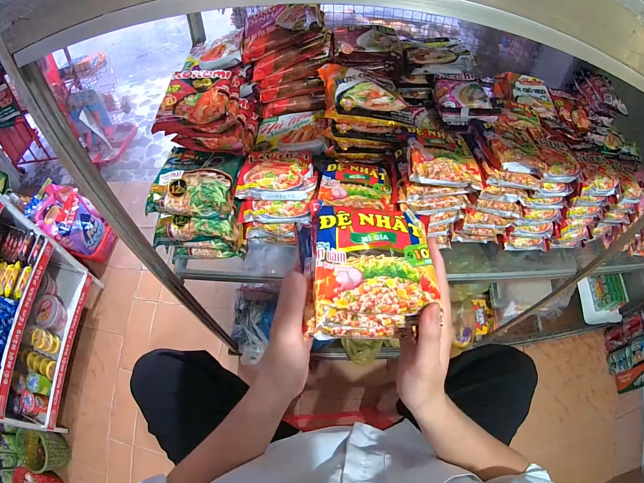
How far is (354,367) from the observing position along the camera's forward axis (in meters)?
1.038

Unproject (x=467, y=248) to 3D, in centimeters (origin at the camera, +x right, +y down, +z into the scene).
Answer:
(49.8, 2.7, 102.7)

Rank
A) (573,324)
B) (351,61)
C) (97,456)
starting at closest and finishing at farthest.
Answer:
(351,61)
(97,456)
(573,324)

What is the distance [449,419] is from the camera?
0.295m

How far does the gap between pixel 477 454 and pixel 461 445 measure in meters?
0.029

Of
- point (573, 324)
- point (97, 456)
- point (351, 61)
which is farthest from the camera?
point (573, 324)

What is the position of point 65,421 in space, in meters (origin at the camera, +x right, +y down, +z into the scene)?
(-1.139, 0.831, 0.942)

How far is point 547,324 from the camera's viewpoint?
1.117 meters

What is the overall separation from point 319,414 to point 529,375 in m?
0.755

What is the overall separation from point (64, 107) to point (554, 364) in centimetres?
283.6

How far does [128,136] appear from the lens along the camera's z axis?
180.2 cm

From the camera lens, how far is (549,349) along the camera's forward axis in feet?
3.675

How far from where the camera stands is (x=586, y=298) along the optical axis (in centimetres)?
118.1

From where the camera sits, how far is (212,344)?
113.0 centimetres

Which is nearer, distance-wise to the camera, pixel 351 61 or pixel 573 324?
pixel 351 61

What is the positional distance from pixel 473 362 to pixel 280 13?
0.829 metres

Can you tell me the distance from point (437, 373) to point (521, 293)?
967 millimetres

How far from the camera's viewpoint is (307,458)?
0.330 m

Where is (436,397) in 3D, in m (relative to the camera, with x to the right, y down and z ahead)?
(0.117, 0.158, 0.287)

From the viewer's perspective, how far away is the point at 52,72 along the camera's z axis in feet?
4.139

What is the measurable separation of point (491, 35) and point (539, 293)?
1.052 m
